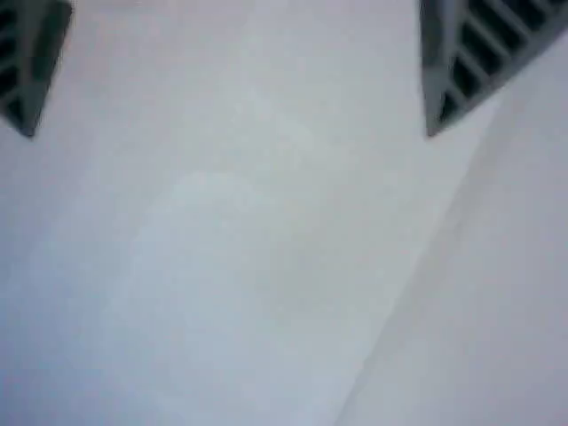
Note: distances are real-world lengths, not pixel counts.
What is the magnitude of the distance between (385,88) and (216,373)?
157 mm

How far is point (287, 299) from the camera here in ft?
0.626

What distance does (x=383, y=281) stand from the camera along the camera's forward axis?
192 mm

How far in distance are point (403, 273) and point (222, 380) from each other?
98mm

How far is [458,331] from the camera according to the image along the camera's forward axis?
0.625 ft

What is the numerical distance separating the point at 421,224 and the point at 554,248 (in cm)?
6.4

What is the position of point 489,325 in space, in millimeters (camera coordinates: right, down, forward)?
(101, 55, 191)

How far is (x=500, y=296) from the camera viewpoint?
0.627 ft

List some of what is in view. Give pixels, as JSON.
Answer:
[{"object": "white paper", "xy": [267, 267]}]

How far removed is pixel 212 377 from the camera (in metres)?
0.188

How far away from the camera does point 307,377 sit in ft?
0.619

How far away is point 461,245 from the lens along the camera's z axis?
0.633 ft

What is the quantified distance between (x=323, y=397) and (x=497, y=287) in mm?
97

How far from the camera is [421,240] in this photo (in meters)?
0.193

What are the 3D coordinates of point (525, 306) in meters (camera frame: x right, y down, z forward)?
(0.119, 0.047, 0.191)
